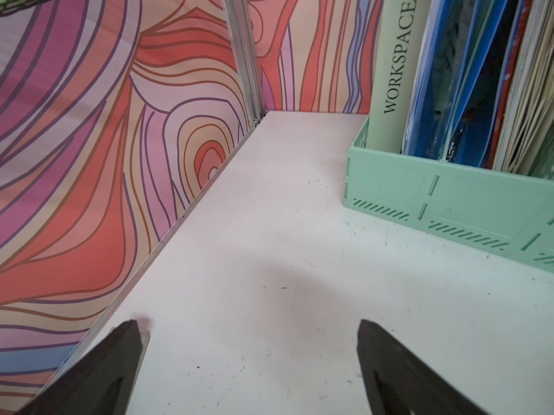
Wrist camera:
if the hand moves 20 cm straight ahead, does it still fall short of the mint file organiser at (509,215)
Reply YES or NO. NO.
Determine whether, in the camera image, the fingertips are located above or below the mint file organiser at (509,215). Below.
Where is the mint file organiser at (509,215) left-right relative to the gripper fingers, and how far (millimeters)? right 222
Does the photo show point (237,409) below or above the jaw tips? Below.
